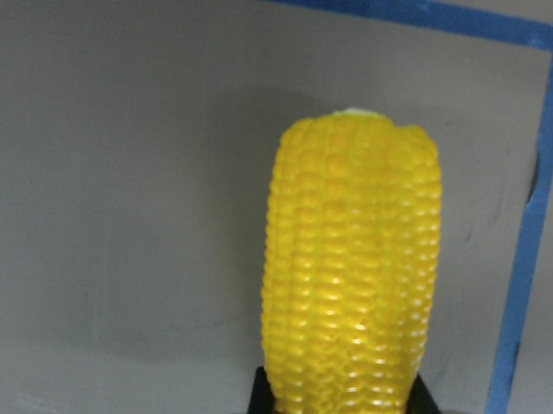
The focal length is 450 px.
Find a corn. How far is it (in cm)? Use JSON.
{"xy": [351, 255], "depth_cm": 12.0}
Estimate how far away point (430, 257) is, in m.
0.126
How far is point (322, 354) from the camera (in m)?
0.124
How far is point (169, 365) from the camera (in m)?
0.169
